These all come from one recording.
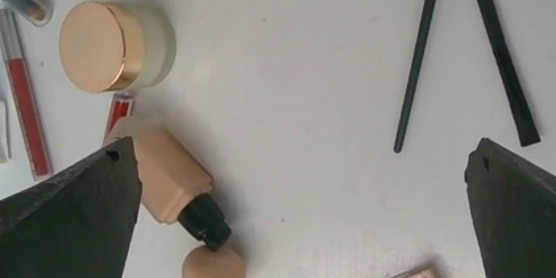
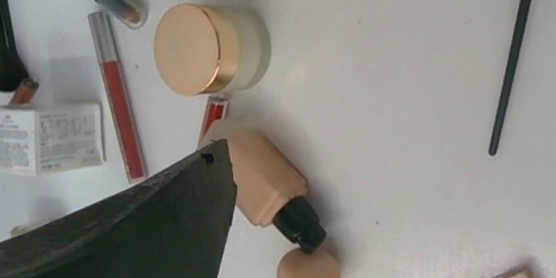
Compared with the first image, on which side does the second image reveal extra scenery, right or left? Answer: left
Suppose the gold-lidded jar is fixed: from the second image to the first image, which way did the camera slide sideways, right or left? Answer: right
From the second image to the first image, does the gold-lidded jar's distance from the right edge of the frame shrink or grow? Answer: grow
